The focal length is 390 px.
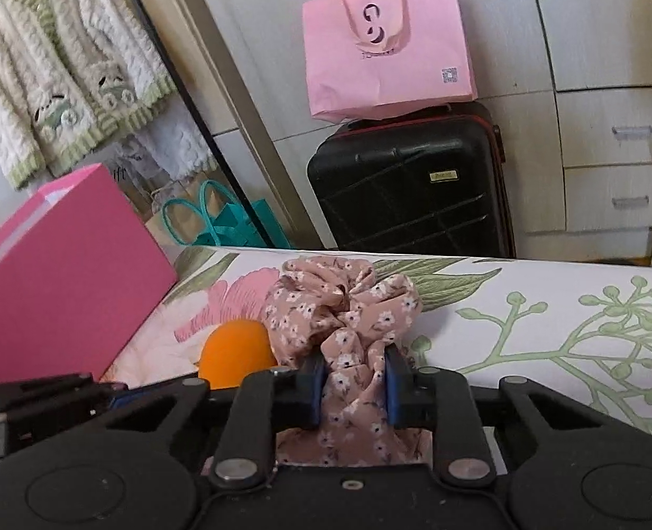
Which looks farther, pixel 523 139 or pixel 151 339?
pixel 523 139

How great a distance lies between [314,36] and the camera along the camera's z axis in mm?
678

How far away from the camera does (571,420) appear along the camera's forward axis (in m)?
0.065

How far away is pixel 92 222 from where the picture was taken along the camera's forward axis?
231 millimetres

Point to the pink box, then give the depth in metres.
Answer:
(44, 283), 0.204 metres

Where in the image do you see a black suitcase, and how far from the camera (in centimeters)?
[409,187], 67.9 centimeters

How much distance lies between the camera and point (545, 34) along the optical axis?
1.898 ft

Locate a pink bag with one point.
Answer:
[385, 45]

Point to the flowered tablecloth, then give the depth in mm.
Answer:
(582, 330), 137 mm

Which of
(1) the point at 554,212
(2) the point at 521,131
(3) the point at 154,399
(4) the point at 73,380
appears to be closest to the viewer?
(3) the point at 154,399

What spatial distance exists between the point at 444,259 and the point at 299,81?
78.7cm

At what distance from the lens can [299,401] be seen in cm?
9.4

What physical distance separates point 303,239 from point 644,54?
1073mm

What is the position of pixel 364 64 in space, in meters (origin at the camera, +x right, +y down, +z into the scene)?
(0.065, -0.364, 0.647)

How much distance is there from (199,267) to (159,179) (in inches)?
51.73

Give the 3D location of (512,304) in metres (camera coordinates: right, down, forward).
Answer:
(0.083, 0.018, 0.162)

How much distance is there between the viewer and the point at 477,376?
0.469 ft

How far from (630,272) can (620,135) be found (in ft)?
2.469

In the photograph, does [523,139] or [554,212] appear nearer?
[523,139]

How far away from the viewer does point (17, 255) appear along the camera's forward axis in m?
0.187

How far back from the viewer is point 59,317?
0.699 ft

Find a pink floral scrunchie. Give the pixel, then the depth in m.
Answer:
(342, 314), 0.137 m
